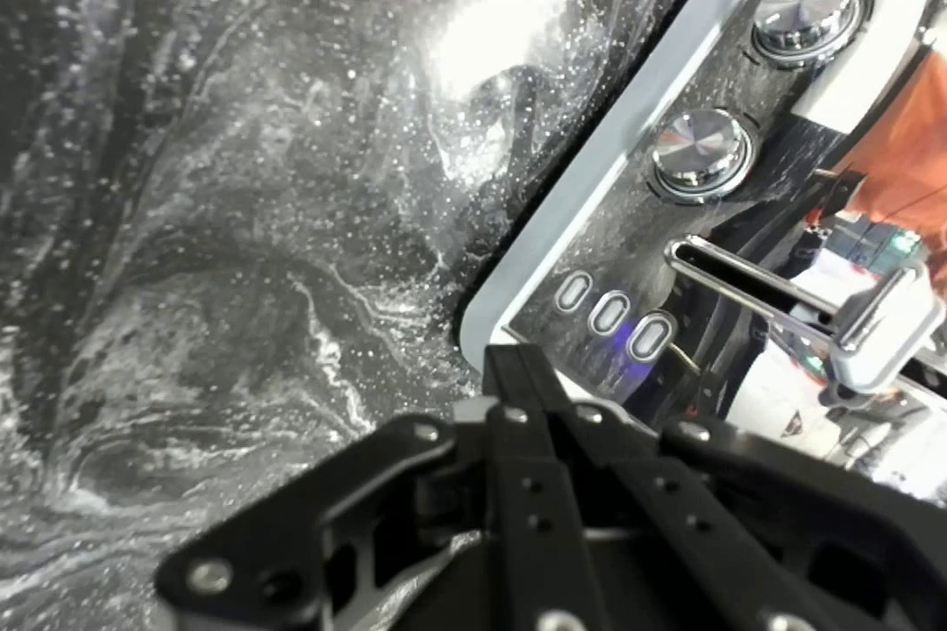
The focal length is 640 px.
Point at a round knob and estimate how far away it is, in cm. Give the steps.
Location: (703, 143)
Edge pixels: (693, 111), (712, 197)
Size in the image = √((712 - 693)² + (197 - 111)²) = 88 px
Actual size ≈ 3.1 cm
Depth = focal length · actual size / size in the image = 640 · 3.1 / 88 = 22.5 cm
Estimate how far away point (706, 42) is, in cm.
25.1
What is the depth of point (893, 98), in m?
0.33
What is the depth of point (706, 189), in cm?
22.4
